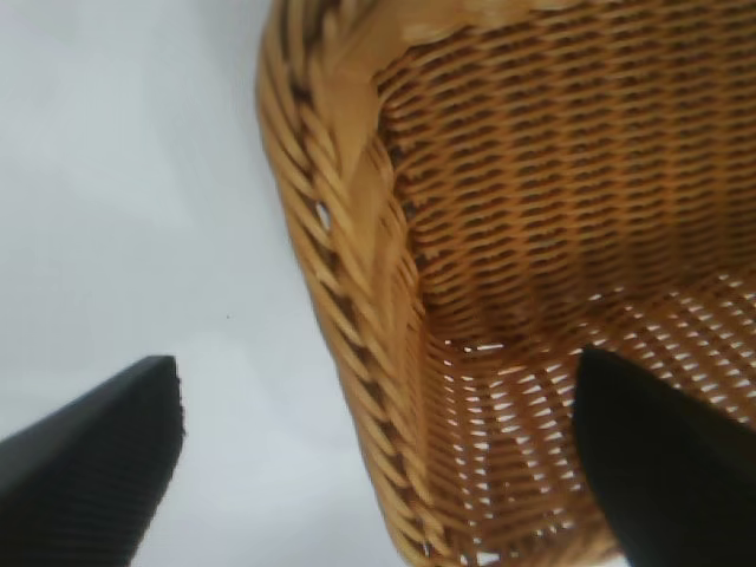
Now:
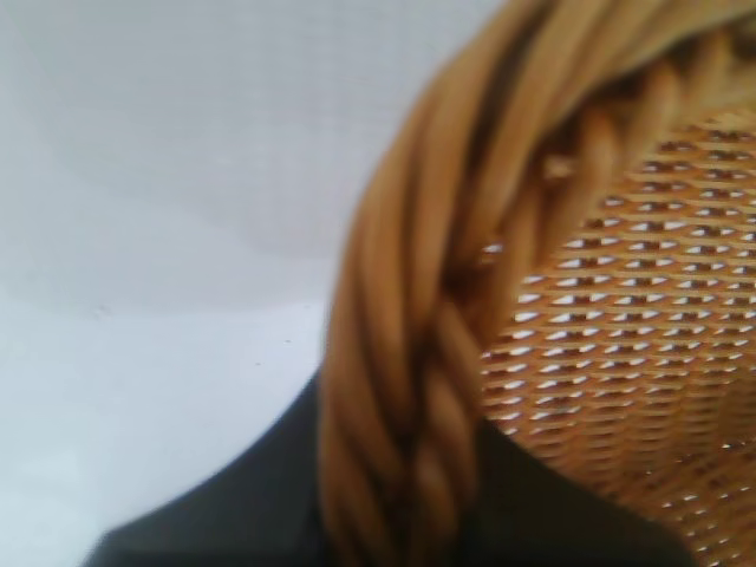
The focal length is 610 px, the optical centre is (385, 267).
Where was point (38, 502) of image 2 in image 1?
[29, 144]
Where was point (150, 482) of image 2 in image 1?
[158, 182]
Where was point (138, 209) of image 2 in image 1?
out of view
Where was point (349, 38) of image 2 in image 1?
out of view
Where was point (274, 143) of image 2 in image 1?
out of view
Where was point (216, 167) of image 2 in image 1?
out of view
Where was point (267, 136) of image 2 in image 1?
out of view
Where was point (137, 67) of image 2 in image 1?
out of view
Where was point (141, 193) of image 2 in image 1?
out of view
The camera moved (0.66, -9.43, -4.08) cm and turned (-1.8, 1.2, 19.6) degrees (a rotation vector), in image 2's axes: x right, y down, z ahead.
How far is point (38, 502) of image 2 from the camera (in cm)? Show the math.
In image 1: (29, 144)
Lens distortion: small
With the camera's turn undone = (29, 144) rotated by (1.8, -1.2, -19.6) degrees = (-14, 254)
Parallax in y = 254 − 502 = -248 px
Pixels from centre = 254 − 267 = -13 px
Depth = (focal length × move down − pixels from centre × move ahead) / parallax = (610 × (-9.43) − (-13) × (-4.08)) / (-248) = (-5752.3 − 53.04) / (-248) = -5805.34 / (-248) = 23.4 cm
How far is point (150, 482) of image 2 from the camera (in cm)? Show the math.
In image 1: (158, 182)
Lens distortion: small
With the camera's turn undone = (158, 182) rotated by (1.8, -1.2, -19.6) degrees = (124, 246)
Parallax in y = 246 − 482 = -236 px
Pixels from centre = 246 − 267 = -21 px
Depth = (focal length × move down − pixels from centre × move ahead) / parallax = (610 × (-9.43) − (-21) × (-4.08)) / (-236) = (-5752.3 − 85.68) / (-236) = -5837.98 / (-236) = 24.7 cm
